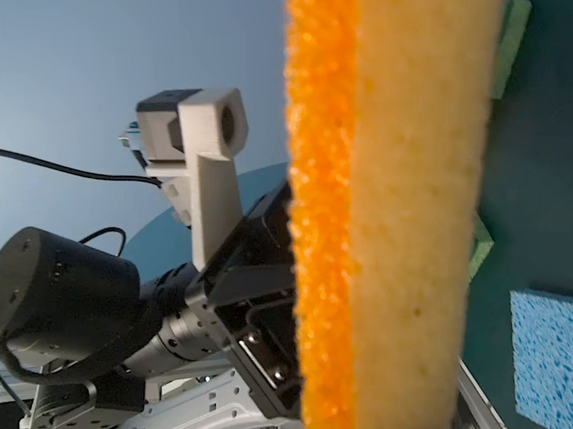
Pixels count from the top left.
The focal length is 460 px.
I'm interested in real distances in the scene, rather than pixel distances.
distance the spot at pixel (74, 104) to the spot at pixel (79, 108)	0.7 centimeters
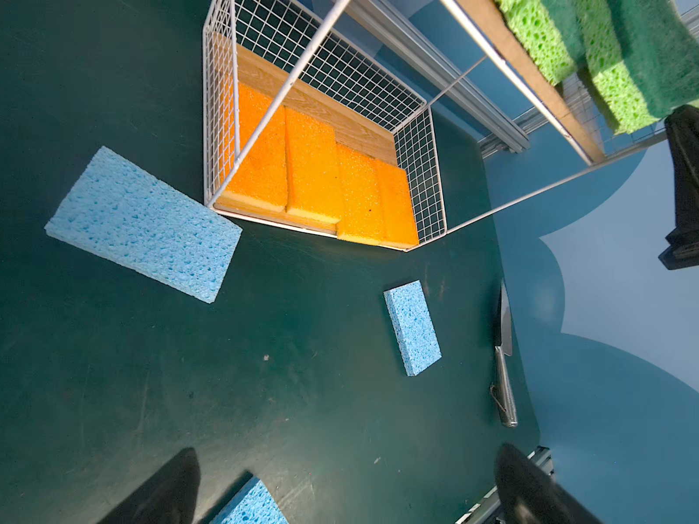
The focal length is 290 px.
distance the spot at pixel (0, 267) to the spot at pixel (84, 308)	5.0 centimeters
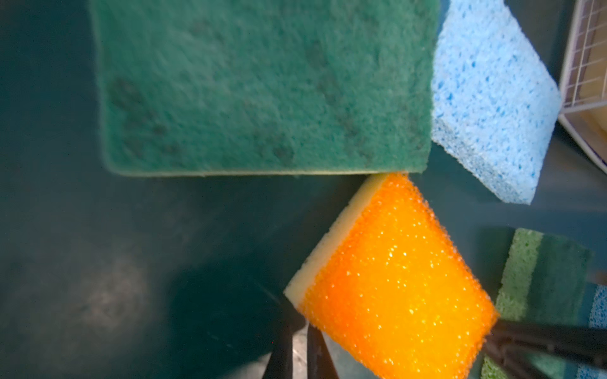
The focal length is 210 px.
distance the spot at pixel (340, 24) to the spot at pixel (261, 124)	4.2 centimeters
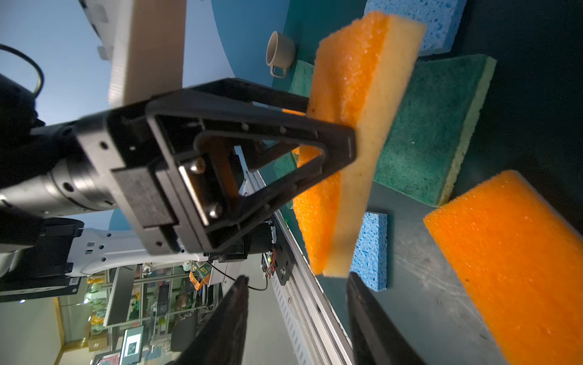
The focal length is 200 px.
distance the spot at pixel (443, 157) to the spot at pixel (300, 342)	35.6 centimeters
